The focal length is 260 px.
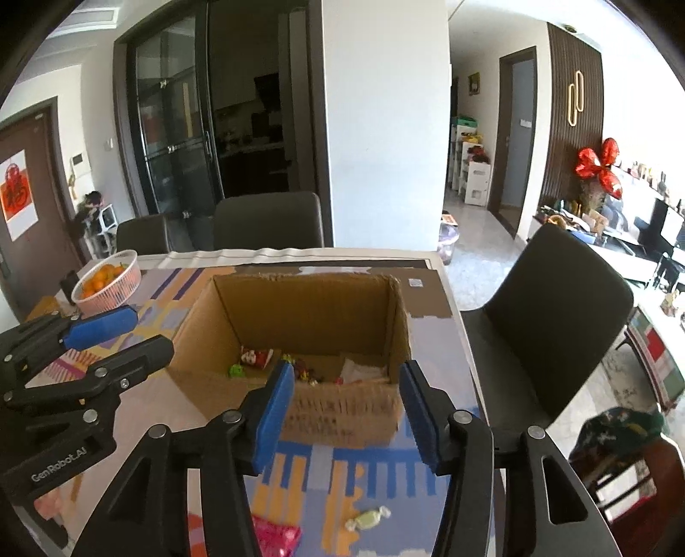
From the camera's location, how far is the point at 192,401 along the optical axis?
0.785ft

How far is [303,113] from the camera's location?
118.3 cm

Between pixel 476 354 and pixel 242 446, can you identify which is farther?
pixel 476 354

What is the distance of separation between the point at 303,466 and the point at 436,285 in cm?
42.5

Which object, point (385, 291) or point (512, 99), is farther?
point (512, 99)

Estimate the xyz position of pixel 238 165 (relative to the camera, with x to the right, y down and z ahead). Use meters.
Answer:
(-1.458, -1.753, 3.047)

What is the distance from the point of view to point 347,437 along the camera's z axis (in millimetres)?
259

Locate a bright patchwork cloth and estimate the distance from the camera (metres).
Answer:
(326,467), 0.263 metres

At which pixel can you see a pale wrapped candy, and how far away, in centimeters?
(368, 519), 20.3 centimeters

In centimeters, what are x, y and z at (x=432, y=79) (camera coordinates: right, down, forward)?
(40.4, -101.0, 87.8)

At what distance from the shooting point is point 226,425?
2.86 inches

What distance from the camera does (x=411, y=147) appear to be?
44.15 inches

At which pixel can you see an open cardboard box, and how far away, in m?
(343, 411), 0.211 m

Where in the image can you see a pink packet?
[274, 538]

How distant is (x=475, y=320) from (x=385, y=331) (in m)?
0.54

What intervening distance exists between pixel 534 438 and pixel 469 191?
11.918 feet

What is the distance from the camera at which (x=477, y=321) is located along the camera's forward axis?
0.75m

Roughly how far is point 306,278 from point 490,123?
3.64 m

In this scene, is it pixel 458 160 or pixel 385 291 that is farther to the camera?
pixel 458 160

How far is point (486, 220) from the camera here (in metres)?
2.75

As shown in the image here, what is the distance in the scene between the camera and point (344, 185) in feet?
4.21
